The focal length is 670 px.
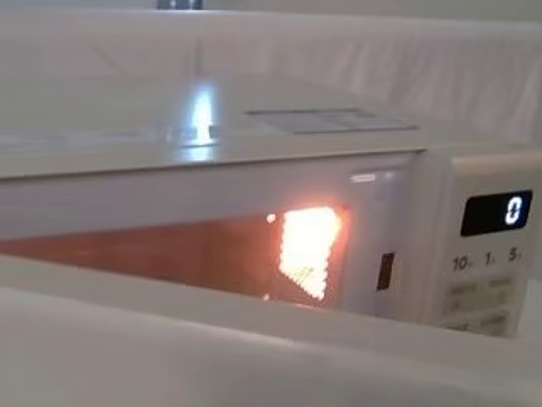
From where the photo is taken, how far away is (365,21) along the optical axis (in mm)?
754

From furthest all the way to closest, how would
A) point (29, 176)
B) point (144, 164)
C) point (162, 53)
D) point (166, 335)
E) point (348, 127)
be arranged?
point (162, 53)
point (348, 127)
point (144, 164)
point (29, 176)
point (166, 335)

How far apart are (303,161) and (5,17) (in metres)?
0.339

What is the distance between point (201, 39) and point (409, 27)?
0.900 feet

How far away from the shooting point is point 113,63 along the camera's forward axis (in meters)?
0.592

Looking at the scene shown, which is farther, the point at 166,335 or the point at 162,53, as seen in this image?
the point at 162,53

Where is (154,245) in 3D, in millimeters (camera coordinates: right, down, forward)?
(-53, 19, 300)

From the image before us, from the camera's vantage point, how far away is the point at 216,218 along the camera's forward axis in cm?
30.8

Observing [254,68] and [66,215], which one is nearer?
[66,215]

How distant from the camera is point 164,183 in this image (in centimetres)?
28.9

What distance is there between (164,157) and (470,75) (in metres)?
0.640

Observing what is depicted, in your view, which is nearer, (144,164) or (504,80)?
(144,164)

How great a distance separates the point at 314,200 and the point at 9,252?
0.502ft

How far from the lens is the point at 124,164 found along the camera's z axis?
292 millimetres

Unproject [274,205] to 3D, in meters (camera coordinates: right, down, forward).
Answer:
(0.001, 0.001, 0.328)

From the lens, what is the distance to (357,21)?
74.8 centimetres

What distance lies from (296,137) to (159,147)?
8.3 centimetres

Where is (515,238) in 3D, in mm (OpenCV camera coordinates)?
(141, 21, 407)

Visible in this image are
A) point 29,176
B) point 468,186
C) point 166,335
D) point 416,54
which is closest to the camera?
point 166,335

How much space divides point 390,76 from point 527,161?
0.414 metres

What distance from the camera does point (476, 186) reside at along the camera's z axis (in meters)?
0.376

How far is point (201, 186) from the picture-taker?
30.2 centimetres

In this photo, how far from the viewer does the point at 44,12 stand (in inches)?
22.10
